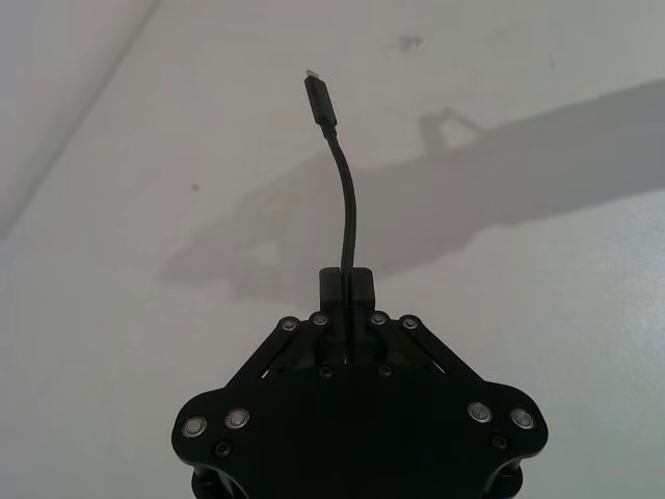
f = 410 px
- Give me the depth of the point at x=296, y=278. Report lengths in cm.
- 28.3 cm.
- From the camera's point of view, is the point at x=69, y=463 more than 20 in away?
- Nope.
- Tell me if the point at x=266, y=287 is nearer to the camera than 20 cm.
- Nope.
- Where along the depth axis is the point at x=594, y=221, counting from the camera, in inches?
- 9.0 in.
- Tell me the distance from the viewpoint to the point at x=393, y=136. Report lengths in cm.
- 30.3 cm.
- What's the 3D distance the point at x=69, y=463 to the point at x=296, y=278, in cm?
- 18.2 cm.
